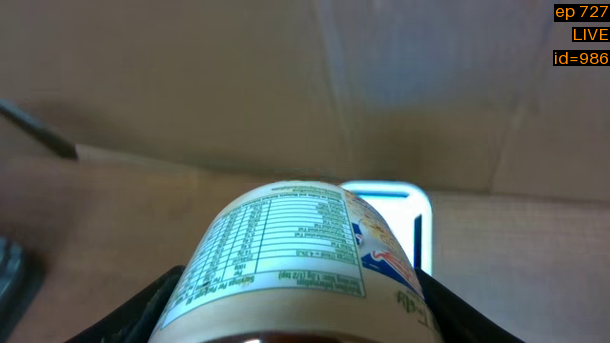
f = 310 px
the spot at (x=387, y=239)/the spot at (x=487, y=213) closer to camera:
spot at (x=387, y=239)
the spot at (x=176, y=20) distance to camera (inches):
9.7
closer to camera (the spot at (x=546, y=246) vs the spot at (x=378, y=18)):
spot at (x=378, y=18)
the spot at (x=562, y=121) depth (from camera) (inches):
9.0
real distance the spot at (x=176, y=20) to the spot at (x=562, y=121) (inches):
12.1
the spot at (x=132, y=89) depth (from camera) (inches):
13.6
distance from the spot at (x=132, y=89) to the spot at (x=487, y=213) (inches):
16.1
